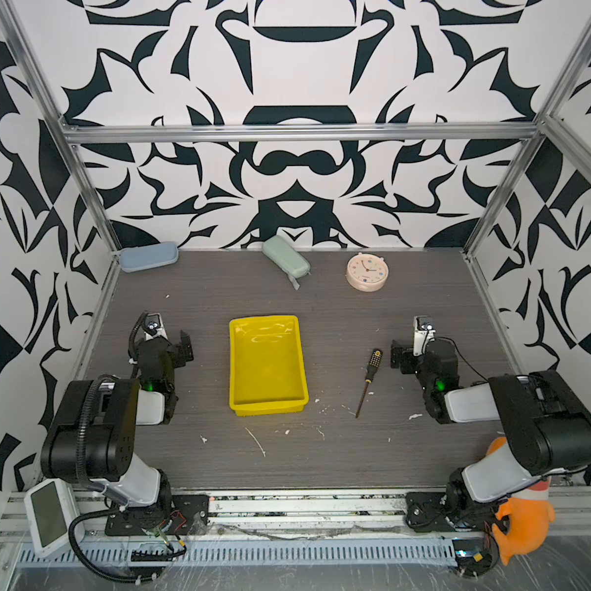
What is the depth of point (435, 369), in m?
0.758
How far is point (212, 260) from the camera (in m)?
1.213
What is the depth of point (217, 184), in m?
1.098
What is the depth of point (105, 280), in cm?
122.5
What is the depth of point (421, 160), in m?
1.037
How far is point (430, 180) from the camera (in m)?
1.093
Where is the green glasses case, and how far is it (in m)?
(295, 267), 1.154 m
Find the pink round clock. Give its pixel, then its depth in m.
(366, 273), 1.143 m
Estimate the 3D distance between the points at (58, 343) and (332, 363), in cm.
71.1
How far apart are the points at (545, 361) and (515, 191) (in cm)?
48.1
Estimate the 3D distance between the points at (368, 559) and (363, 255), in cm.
78.5
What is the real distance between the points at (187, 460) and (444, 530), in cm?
54.5
